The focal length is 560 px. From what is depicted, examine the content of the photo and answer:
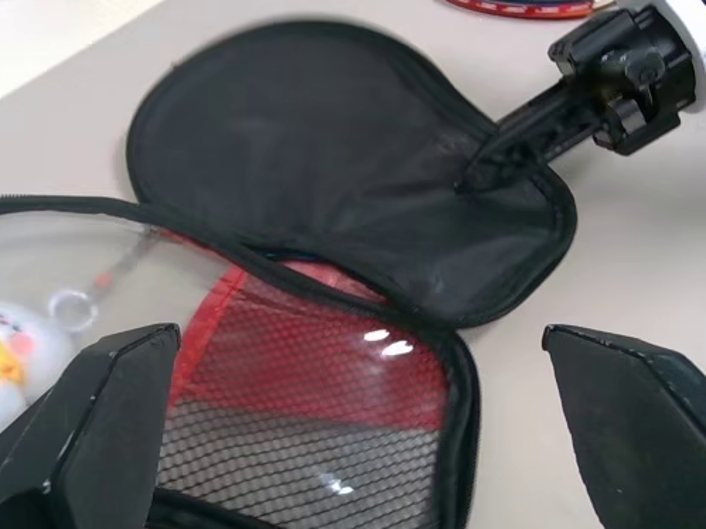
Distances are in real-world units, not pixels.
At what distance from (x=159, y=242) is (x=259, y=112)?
0.376ft

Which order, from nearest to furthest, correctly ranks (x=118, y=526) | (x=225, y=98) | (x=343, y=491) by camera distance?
(x=118, y=526), (x=343, y=491), (x=225, y=98)

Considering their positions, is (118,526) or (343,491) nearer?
(118,526)

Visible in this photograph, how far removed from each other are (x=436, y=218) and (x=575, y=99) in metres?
0.083

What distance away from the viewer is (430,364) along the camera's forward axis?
9.12 inches

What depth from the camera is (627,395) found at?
0.264ft

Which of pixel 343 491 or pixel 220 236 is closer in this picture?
pixel 343 491

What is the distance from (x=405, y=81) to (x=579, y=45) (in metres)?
0.154

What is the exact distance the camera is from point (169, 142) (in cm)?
34.1

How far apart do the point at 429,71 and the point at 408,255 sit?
161 millimetres

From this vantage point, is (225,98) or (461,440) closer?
(461,440)

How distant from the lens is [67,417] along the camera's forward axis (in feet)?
0.207

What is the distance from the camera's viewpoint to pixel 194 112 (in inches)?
14.21

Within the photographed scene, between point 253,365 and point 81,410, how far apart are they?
16.8 centimetres

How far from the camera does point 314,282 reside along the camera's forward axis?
0.836 feet

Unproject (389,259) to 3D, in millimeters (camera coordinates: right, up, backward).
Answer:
(17, 2, -271)

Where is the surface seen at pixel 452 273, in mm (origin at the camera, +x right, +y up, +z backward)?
(46, -5, -268)

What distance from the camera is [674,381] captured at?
0.074 m

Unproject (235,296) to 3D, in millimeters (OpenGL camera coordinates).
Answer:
(-53, -15, -251)

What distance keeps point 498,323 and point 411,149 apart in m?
0.124

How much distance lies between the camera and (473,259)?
0.275 meters

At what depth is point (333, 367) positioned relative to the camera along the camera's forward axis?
0.230m

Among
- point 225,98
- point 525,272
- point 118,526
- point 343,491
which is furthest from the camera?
point 225,98
